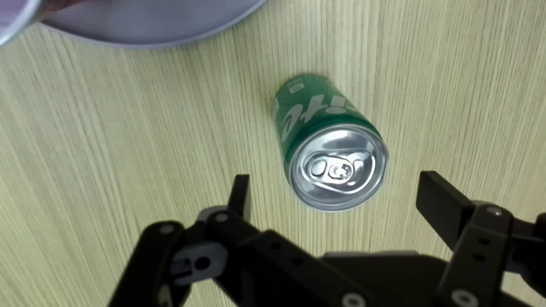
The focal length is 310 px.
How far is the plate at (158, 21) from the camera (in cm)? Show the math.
Real span ≈ 12.2 cm
Opposite edges: (42, 24), (234, 24)
Apparent span = 234 - 42 = 192 px
Distance = focal length * real span / apparent span = 310 * 12.2 / 192 = 19.7 cm
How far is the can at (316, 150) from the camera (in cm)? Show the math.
Real span ≈ 5.3 cm
Opposite edges: (286, 179), (357, 111)
Apparent span = sqrt((357 - 286)^2 + (179 - 111)^2) = 98 px
Distance = focal length * real span / apparent span = 310 * 5.3 / 98 = 16.8 cm
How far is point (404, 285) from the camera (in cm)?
8.1
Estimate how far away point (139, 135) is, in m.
0.253
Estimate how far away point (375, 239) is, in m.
0.334
